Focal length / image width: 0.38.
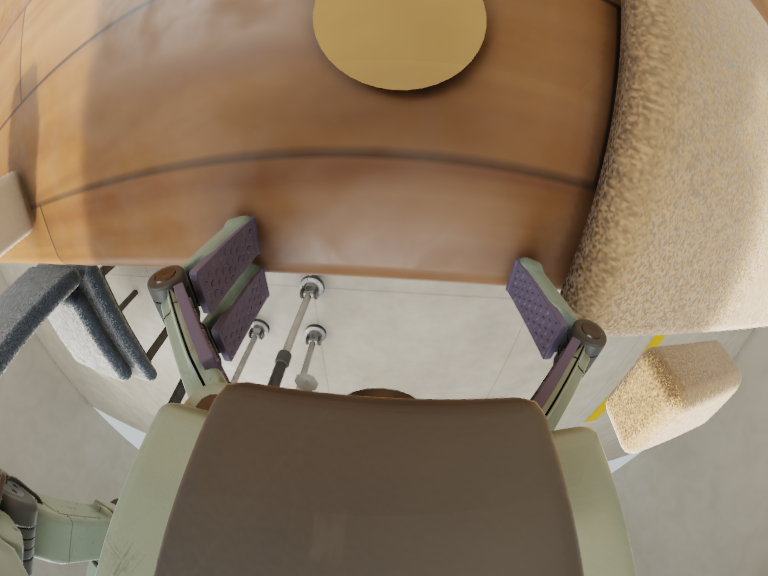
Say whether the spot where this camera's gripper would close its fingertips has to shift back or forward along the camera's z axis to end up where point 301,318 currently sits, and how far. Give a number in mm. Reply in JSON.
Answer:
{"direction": "forward", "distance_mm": 808}

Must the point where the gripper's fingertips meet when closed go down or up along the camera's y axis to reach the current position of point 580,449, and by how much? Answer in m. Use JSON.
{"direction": "down", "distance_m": 0.038}

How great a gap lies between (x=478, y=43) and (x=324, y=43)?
0.053 m

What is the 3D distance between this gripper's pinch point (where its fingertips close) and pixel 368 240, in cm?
1.4

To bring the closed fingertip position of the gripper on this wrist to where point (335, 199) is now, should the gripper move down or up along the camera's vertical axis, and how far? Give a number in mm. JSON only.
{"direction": "up", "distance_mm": 26}

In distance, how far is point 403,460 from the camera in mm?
18

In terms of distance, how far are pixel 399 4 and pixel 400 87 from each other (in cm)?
3.3

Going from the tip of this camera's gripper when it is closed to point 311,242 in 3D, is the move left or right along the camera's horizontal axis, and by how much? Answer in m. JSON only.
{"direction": "left", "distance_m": 0.034}

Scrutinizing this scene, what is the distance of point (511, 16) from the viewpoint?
0.066 meters

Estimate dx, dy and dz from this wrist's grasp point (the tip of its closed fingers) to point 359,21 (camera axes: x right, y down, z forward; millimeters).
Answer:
(-10, -79, -63)

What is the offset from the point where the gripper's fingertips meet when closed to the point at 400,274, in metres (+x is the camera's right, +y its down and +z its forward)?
(0.006, 0.005, 0.005)

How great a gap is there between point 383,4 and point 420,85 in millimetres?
34

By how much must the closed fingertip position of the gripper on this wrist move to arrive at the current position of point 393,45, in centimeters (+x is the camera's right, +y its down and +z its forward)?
(0.2, -7.1, -5.8)

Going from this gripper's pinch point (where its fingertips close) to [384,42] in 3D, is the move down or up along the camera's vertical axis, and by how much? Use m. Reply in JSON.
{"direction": "up", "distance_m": 0.072}

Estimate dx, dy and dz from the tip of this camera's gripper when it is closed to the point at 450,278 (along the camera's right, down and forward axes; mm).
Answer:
(31, 6, 5)

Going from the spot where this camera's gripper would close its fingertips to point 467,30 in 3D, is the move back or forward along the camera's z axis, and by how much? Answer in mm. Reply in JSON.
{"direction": "back", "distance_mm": 64}

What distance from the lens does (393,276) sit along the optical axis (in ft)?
0.458

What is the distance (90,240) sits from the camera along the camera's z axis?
0.418 feet

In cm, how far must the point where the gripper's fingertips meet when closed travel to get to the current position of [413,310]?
103.8

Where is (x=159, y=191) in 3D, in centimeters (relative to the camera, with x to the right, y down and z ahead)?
(-11.4, -4.9, 11.1)
